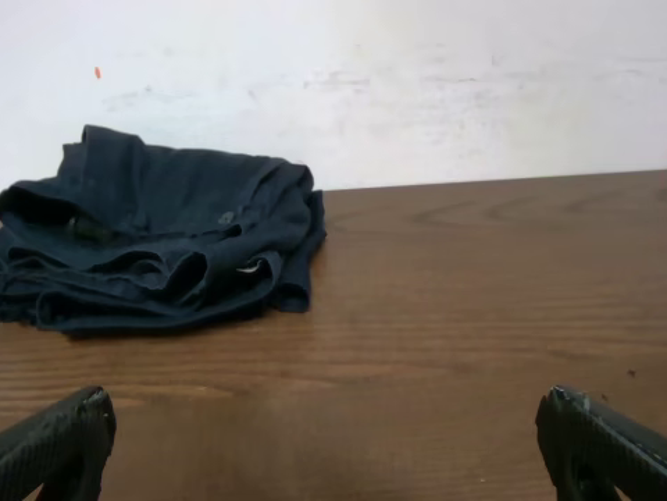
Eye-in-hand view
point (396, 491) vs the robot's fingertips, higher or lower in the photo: lower
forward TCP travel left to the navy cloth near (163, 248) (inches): 9.5
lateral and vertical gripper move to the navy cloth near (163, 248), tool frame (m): left 0.127, down 0.079
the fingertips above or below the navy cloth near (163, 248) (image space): below
